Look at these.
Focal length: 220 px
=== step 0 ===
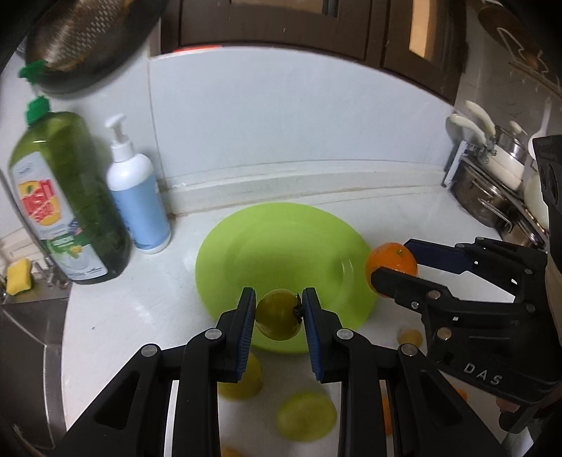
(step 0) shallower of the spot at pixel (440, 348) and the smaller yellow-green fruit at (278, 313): The spot at pixel (440, 348)
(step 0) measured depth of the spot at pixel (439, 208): 417mm
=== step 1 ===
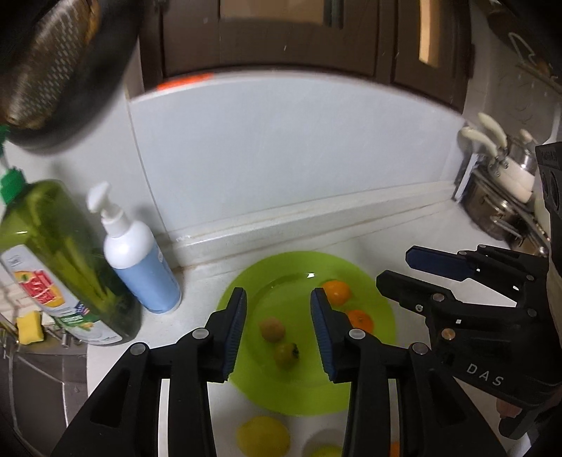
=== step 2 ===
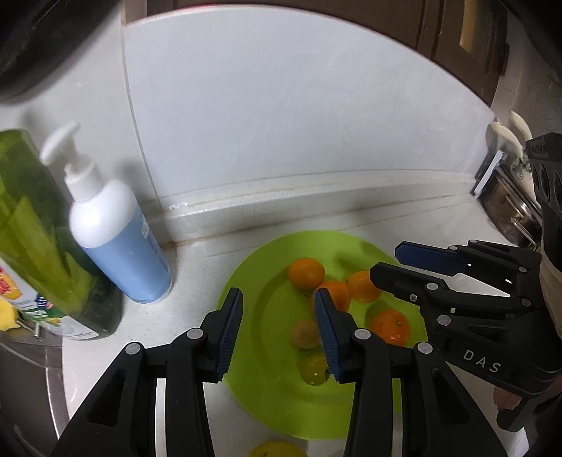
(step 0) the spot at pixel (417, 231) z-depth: 344mm
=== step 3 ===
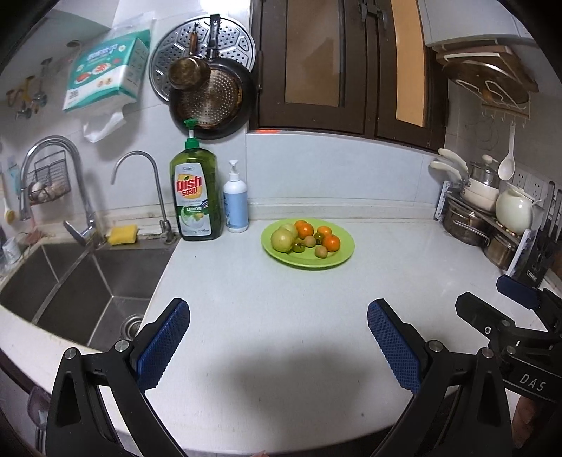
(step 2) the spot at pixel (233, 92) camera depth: 152mm
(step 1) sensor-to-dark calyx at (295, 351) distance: 201mm
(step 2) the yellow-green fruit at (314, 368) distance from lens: 147mm
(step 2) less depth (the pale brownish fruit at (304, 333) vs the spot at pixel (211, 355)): The spot at pixel (211, 355)
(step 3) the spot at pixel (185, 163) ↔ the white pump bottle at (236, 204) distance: 160mm
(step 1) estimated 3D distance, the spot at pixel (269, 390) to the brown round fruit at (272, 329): 69mm
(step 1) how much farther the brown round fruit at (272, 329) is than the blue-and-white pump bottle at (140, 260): 44mm
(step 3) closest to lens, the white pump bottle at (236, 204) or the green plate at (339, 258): The green plate
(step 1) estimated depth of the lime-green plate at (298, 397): 177mm
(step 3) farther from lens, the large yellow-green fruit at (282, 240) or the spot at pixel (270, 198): The spot at pixel (270, 198)
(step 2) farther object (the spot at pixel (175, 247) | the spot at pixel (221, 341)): The spot at pixel (175, 247)
